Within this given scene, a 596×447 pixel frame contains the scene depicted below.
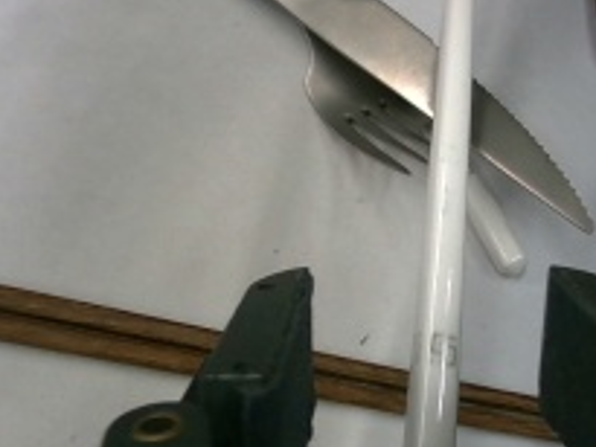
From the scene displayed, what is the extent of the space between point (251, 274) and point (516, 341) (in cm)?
7.6

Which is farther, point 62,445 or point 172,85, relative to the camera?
point 172,85

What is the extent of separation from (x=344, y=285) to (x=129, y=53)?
99 mm

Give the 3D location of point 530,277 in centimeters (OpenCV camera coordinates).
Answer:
(6.7, 1.5, 17.4)

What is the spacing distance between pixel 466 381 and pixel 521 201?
0.06 meters

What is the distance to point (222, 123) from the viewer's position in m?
0.20

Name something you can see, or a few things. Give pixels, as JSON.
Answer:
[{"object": "white chopstick", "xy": [446, 256]}]

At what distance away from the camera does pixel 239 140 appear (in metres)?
0.19

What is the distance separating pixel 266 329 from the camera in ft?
0.28

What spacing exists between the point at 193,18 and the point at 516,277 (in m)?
0.13

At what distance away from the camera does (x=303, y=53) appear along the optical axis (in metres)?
0.20

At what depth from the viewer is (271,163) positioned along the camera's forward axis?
0.19 metres

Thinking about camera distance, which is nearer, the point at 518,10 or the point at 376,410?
the point at 376,410

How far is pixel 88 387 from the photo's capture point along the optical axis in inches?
6.59

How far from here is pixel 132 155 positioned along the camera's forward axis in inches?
7.59

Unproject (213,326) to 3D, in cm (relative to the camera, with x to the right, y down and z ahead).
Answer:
(-2.2, 2.8, 17.2)

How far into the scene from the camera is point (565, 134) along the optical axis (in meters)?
0.19

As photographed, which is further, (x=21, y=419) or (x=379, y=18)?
(x=379, y=18)
